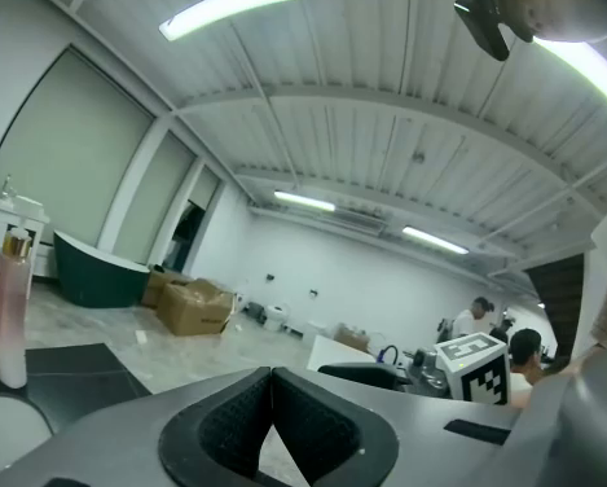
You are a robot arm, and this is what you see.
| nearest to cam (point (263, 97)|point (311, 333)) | Point (263, 97) |
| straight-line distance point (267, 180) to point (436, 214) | 2.91 m |
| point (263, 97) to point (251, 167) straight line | 2.01 m |
